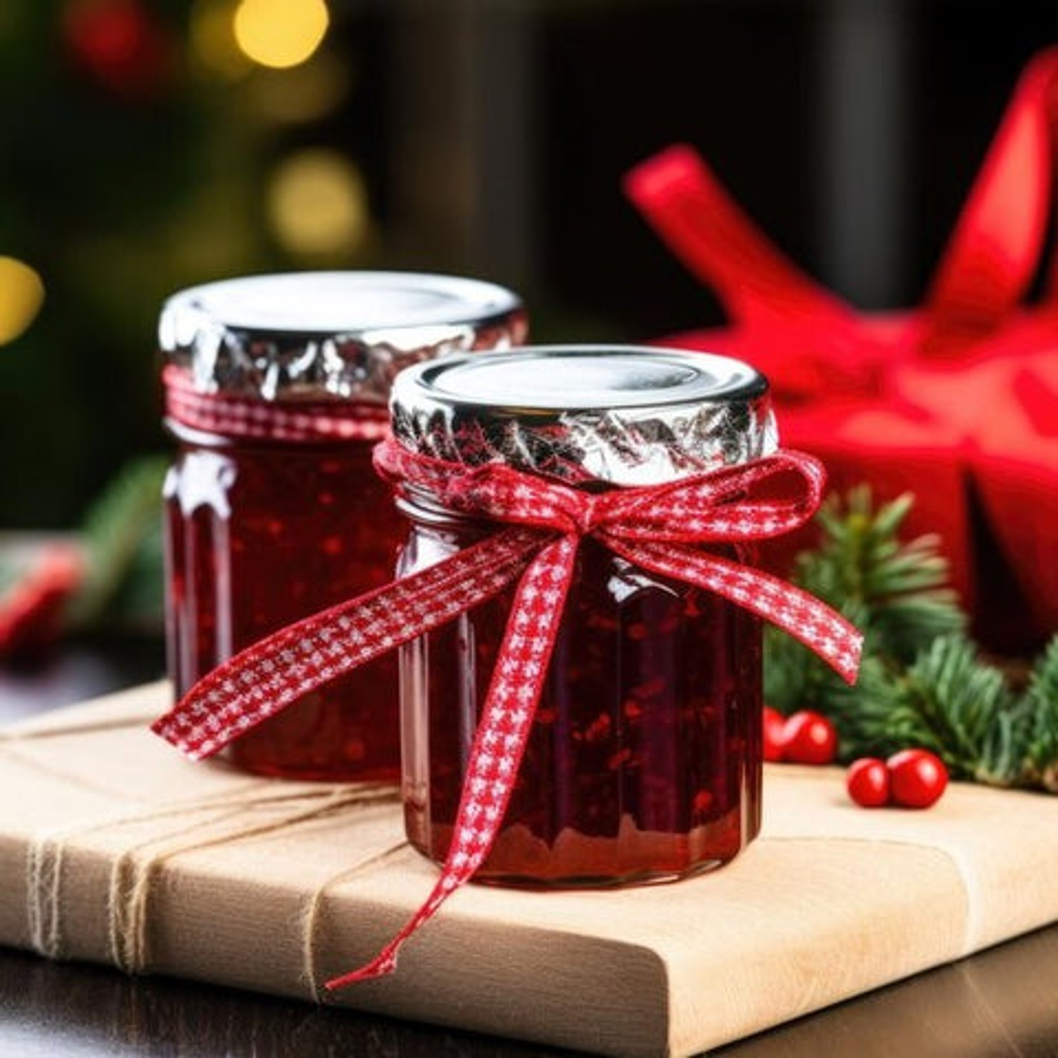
**Question:** From this vantage point, how far off is the silver jar lid located at x=589, y=413?
**Answer:** About 63.5 centimeters.

**Question:** Find the real distance, not the image one, between the ribbon bow located at x=532, y=613 and the silver jar lid located at x=589, y=413.
**Answer:** About 3.3 centimeters.

**Question:** Could you estimate how far the ribbon bow located at x=532, y=613 is from the camera?
**Answer:** About 63.4 centimeters.

**Question:** Is it the case that the spot at x=997, y=620 lies farther from the camera than the jam jar located at x=618, y=624?
**Answer:** Yep.

**Question:** which is nearer, the spot at x=494, y=384 or the spot at x=895, y=649
**Answer:** The spot at x=494, y=384.

**Question:** Not the pixel distance, the real one: how far is the spot at x=494, y=384 from the jam jar located at x=618, y=624?
**Answer:** About 4.9 centimeters.

**Question:** depth of the spot at x=1023, y=236
**Answer:** About 82.5 centimeters.

